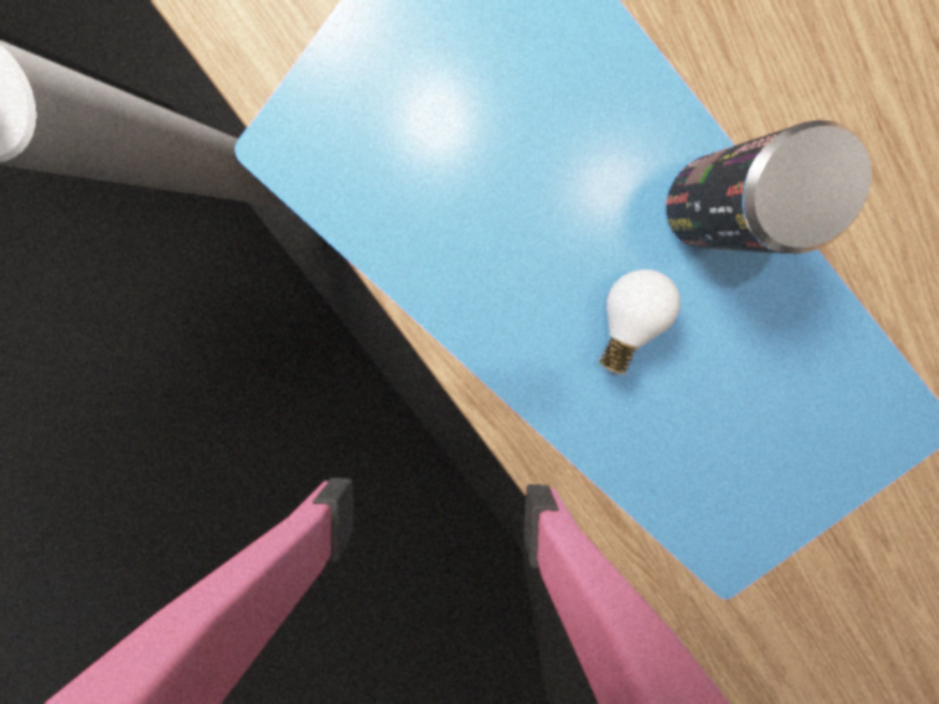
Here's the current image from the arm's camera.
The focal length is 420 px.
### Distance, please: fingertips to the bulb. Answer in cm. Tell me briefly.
The gap is 23.7 cm.

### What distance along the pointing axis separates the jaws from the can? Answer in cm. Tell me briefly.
11.2 cm or so.

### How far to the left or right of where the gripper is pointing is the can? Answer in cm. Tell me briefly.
For the can: 18.6 cm right.

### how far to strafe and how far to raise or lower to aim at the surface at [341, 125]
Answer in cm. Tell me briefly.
9.2 cm left and 21.3 cm up should do it.

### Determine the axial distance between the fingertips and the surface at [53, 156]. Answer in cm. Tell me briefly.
Still 21.6 cm.

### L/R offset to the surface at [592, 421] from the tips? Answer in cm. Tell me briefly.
Something like 12.6 cm right.

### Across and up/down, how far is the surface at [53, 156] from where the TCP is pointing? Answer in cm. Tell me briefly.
That's 33.2 cm left and 19.3 cm up.

